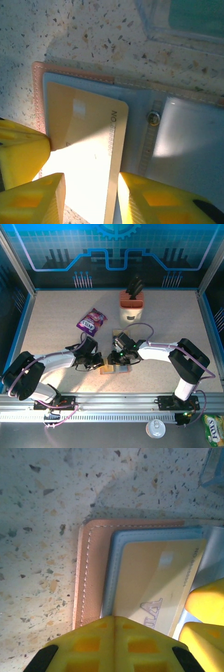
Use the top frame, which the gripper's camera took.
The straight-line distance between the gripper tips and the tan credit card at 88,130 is 2.7 cm.
